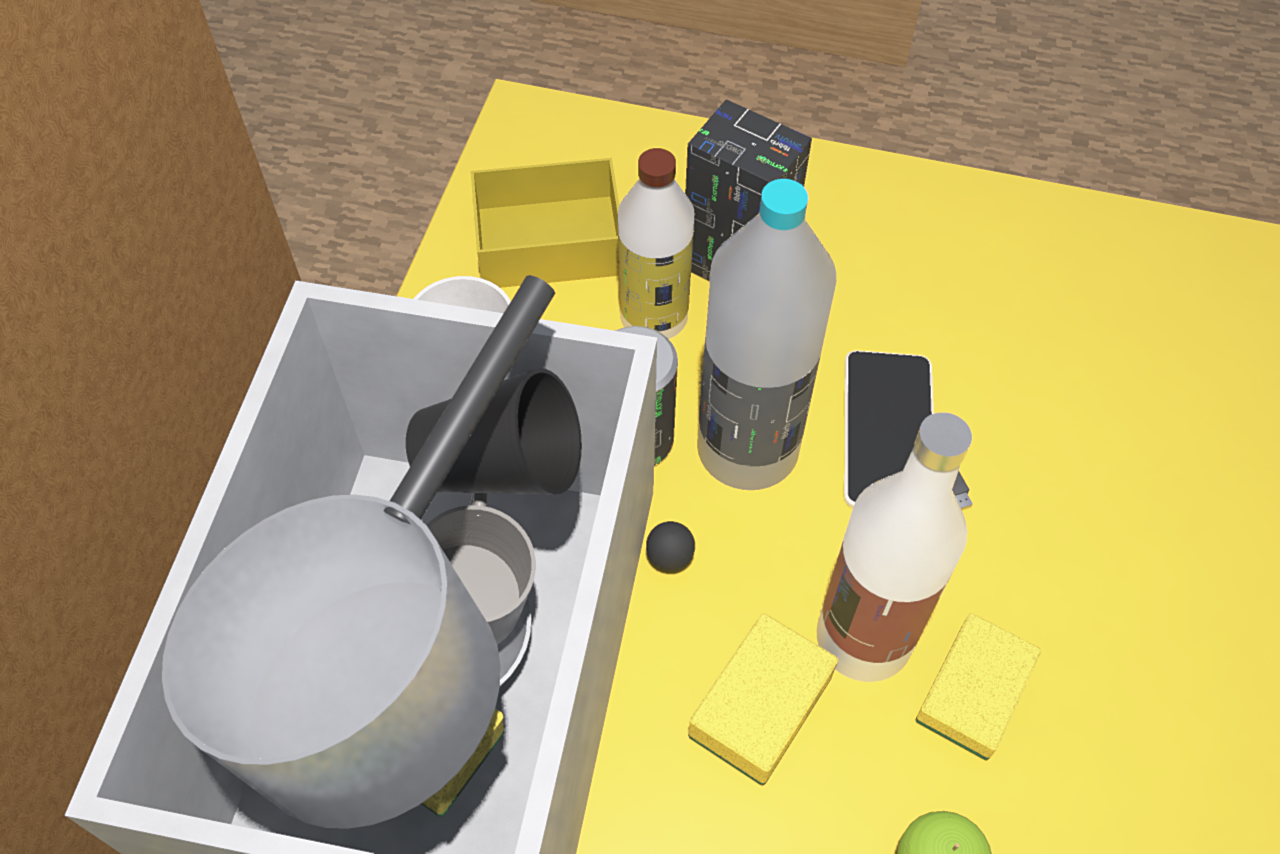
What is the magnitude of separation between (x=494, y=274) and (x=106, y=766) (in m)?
0.575

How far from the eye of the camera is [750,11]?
262.8 centimetres

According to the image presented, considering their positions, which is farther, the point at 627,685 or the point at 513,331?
the point at 627,685

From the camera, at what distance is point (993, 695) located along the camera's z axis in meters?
0.920

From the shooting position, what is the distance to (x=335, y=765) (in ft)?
2.135

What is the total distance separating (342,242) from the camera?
239.1 centimetres

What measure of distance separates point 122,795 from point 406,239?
5.832ft

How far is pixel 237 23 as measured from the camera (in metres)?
2.718

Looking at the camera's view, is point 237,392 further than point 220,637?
Yes

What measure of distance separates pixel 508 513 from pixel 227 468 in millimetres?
280

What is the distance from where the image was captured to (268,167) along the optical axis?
8.180ft

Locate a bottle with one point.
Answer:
(655, 247)

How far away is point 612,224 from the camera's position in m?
1.193

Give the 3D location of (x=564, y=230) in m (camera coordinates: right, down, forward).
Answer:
(-0.072, -0.188, 1.189)

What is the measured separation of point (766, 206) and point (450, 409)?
0.240m

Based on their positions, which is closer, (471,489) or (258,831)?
(258,831)

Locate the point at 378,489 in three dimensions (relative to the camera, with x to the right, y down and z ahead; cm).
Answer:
(-21.8, 5.2, 103.9)

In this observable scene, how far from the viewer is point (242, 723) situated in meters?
0.760
